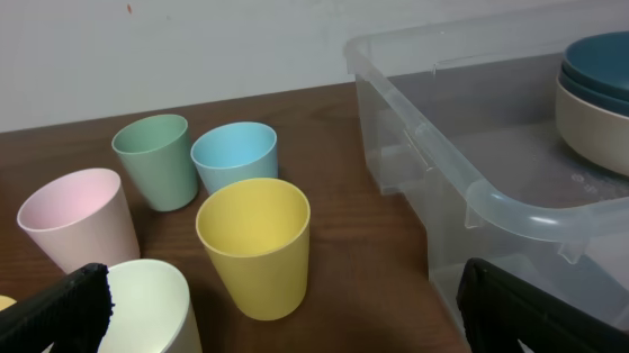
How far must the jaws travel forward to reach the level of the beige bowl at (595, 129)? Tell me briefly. Close to 8.4 inches.
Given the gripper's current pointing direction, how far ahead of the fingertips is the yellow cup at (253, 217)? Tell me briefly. Estimated 6.4 inches.
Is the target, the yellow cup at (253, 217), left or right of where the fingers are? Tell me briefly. Going by the photo, left.
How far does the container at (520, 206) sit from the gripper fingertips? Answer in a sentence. I estimate 4.5 inches.
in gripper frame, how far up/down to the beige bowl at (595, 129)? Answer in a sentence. Go 1.8 inches down.
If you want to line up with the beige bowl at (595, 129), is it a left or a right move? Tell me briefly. right
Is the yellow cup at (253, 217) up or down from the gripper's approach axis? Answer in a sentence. Go down.
